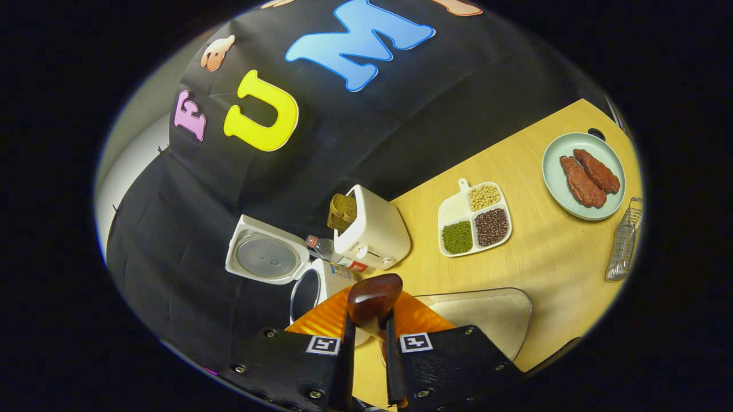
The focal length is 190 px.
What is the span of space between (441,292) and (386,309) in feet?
0.954

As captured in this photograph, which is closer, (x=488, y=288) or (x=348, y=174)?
(x=488, y=288)

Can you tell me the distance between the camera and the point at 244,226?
38.3 centimetres

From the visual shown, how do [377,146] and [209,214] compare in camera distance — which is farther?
[209,214]

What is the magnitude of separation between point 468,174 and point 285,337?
49.1 cm

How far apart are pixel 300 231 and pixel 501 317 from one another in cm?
93.1

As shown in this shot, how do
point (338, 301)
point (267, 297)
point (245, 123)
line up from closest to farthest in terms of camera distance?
point (338, 301)
point (245, 123)
point (267, 297)

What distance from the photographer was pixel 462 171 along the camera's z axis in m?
0.437

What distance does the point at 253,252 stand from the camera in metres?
0.441

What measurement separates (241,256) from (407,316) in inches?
20.50

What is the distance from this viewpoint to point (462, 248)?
326 millimetres

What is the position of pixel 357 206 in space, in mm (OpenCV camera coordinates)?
(-26, -10, 446)

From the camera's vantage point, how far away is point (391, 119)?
1.576 feet

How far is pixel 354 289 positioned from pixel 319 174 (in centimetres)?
63.9

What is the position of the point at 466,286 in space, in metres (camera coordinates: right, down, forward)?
(0.183, 0.159, 0.282)

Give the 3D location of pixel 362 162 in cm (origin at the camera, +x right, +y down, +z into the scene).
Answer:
(-1.7, -18.7, 61.6)

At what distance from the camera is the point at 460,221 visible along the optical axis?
36.1 centimetres

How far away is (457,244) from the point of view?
0.339 metres

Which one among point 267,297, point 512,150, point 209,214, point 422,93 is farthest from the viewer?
point 267,297

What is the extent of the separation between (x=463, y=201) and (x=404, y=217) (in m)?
0.203

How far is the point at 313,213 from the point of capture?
0.838 m

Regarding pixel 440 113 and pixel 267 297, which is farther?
pixel 267 297

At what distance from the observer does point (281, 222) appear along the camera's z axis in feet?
2.894
